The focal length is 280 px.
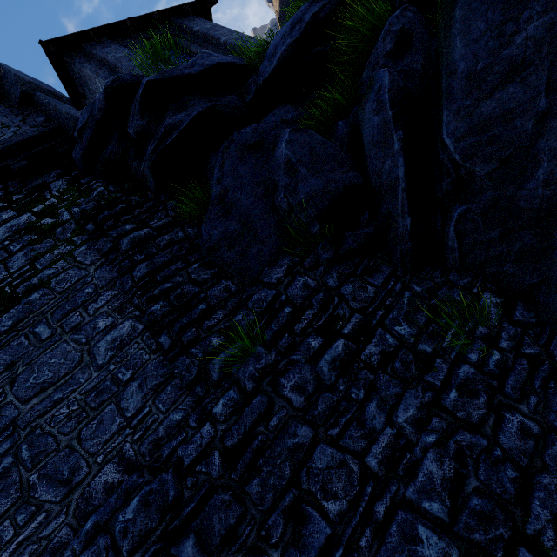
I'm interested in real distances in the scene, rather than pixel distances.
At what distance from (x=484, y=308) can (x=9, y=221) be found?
8.54 meters

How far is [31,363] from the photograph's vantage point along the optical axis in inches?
164

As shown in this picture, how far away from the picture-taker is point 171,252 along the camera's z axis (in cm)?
518

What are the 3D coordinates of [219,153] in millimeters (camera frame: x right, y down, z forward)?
(-1158, -2461, 5488)

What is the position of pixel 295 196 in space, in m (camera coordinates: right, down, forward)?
(0.28, -1.36, 4.61)

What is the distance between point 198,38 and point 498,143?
11871 mm

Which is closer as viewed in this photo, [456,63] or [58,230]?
[456,63]

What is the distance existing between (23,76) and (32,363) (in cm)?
805

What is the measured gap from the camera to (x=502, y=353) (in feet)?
11.9

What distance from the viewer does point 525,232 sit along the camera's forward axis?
382 centimetres

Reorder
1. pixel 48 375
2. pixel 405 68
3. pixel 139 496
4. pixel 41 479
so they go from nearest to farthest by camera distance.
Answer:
pixel 139 496 → pixel 41 479 → pixel 48 375 → pixel 405 68

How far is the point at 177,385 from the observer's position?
405 cm

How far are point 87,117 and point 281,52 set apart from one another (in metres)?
4.38

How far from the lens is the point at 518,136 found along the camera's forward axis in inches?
142

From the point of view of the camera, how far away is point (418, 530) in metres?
2.75

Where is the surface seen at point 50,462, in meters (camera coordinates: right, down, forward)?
(-2.89, 2.32, 3.52)

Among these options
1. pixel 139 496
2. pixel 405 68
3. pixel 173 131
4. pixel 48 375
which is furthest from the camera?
pixel 173 131

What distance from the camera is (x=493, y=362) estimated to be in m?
3.51

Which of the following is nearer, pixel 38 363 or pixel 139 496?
pixel 139 496

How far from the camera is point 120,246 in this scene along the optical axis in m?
5.21

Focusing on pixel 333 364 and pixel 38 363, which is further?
pixel 38 363

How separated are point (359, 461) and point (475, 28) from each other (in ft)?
17.9

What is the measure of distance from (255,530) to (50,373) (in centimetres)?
354
